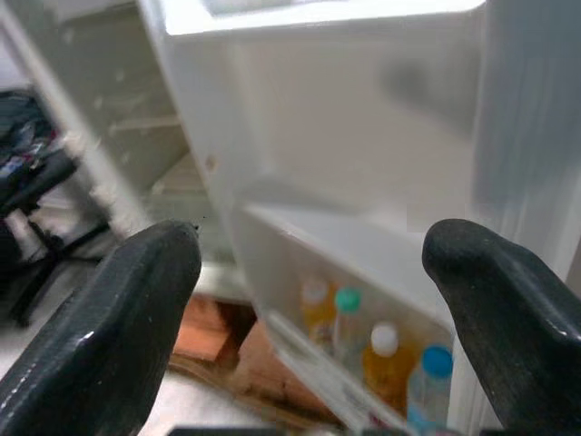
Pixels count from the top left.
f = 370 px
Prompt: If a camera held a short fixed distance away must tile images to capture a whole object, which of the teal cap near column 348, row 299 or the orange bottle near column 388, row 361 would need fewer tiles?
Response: The teal cap.

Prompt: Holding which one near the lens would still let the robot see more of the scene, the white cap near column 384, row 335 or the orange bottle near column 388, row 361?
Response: The white cap.

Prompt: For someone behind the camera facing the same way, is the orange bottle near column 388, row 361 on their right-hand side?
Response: Yes.

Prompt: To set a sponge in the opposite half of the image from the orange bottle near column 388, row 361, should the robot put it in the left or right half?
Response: Left.

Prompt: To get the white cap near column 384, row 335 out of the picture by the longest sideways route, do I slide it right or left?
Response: Left.

